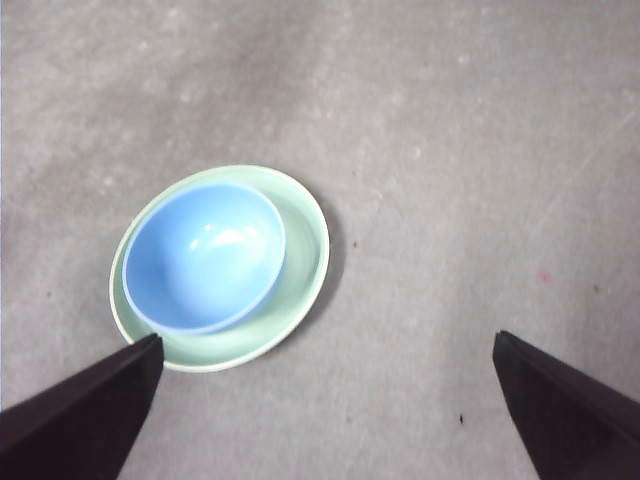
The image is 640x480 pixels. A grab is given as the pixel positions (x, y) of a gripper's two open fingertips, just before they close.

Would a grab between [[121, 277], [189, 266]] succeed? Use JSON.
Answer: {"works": true}

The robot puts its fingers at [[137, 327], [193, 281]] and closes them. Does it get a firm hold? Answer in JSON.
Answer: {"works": true}

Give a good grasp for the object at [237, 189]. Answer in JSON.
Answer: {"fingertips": [[202, 367], [221, 287]]}

